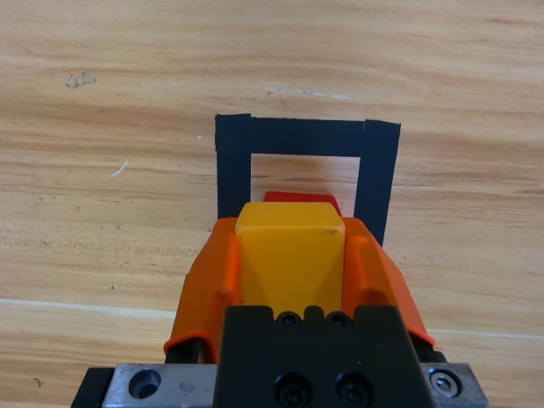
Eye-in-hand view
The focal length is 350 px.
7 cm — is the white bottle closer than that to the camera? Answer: not visible
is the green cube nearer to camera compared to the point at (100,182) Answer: can't see any green cube
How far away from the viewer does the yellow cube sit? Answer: 12.7 cm
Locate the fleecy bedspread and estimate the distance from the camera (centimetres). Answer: no fleecy bedspread visible
